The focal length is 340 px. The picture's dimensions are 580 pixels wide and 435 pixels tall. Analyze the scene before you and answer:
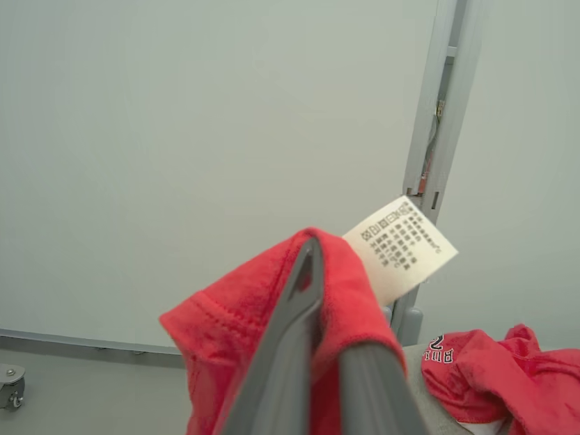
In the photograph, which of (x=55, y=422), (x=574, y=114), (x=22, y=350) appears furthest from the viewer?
(x=22, y=350)

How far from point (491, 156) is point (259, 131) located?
0.438m

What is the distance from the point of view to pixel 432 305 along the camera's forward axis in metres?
0.734

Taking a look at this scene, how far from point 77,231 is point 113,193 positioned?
4.90 inches

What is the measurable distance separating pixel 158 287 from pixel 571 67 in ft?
2.975

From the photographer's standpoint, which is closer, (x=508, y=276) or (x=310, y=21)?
(x=310, y=21)

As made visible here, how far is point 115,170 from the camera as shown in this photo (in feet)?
2.296

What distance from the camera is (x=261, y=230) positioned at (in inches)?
28.07

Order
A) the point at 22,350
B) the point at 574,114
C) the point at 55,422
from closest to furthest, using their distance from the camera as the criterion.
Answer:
1. the point at 574,114
2. the point at 55,422
3. the point at 22,350

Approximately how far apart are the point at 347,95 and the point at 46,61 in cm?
53.4

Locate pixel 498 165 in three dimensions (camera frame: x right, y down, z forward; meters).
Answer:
(0.396, -0.101, 0.628)

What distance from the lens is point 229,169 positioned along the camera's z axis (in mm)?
683

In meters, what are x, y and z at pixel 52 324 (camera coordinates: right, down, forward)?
(-0.568, 0.256, 0.821)

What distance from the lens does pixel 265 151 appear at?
2.187 ft

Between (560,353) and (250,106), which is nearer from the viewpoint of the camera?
(560,353)

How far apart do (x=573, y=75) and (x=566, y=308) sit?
0.488 metres

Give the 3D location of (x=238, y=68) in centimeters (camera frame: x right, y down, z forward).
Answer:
(-8.8, -25.8, 62.1)

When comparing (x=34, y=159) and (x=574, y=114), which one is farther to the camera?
(x=34, y=159)

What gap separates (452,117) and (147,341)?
819 mm

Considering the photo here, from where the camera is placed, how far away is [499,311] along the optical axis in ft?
2.363

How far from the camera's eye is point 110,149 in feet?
2.256

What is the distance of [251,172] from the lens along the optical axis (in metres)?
0.680

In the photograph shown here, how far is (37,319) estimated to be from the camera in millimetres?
821
